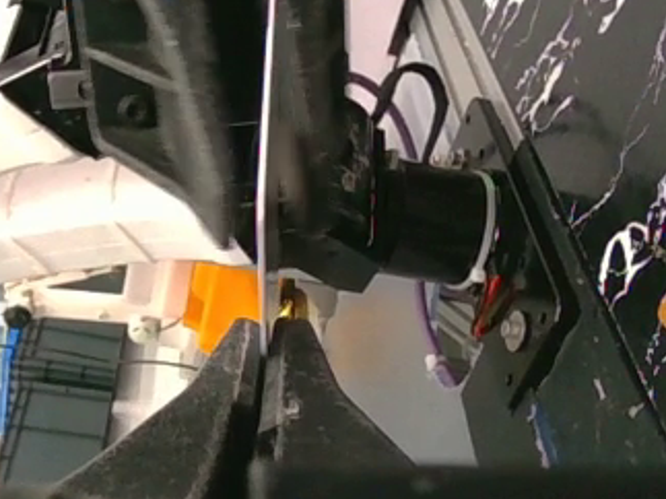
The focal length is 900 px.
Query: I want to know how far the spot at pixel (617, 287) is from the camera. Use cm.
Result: 35.8 cm
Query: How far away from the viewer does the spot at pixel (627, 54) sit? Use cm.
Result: 38.2 cm
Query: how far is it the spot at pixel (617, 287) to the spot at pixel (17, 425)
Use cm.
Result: 227.0 cm
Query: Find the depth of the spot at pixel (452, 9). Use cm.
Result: 63.3 cm
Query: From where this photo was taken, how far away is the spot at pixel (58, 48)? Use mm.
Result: 327 mm
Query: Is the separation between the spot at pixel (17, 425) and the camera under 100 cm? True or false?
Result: False
